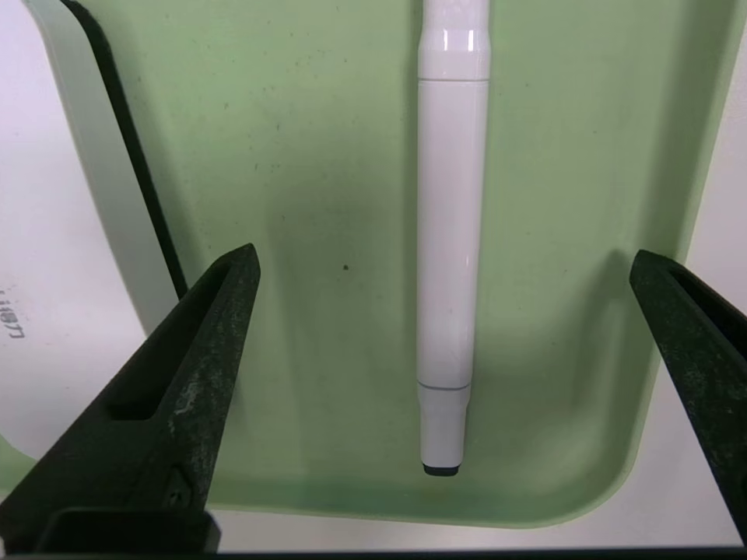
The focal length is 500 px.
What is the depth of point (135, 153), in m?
0.132
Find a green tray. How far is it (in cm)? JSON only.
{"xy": [270, 82], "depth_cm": 12.2}
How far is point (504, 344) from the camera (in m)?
0.147
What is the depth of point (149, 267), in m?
0.126
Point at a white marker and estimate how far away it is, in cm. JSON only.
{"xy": [453, 63], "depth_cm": 10.6}
